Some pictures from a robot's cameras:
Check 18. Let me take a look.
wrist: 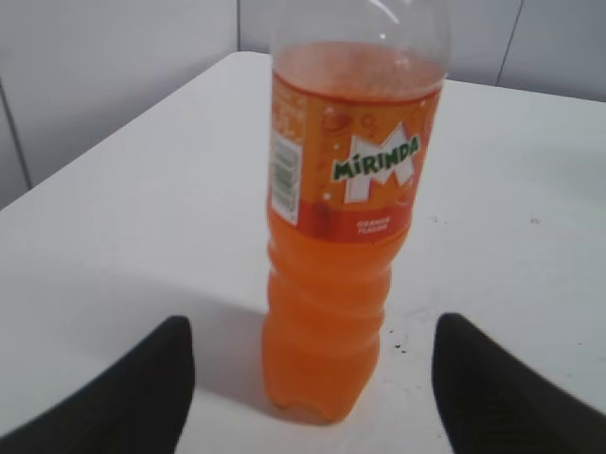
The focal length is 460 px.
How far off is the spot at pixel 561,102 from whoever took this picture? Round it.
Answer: 48 centimeters
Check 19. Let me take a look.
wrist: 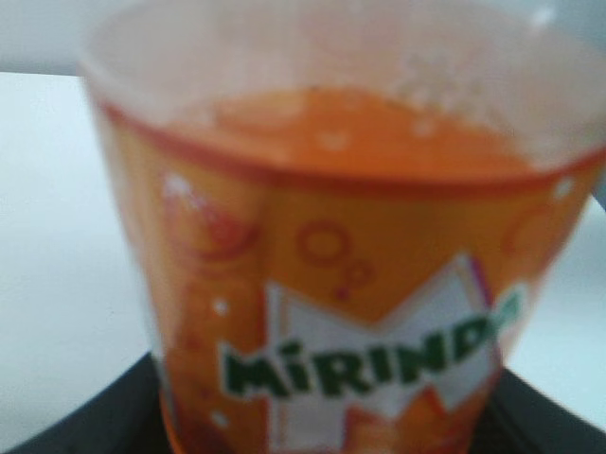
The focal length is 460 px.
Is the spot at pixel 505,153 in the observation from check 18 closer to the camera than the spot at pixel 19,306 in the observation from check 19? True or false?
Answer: False
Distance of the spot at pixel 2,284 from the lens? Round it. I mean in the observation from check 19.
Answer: 17 centimeters
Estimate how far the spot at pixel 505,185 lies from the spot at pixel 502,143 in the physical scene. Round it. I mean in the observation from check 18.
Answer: 7 centimeters
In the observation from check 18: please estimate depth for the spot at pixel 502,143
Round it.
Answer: 40 centimeters
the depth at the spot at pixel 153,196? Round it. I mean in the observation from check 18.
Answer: 31 centimeters
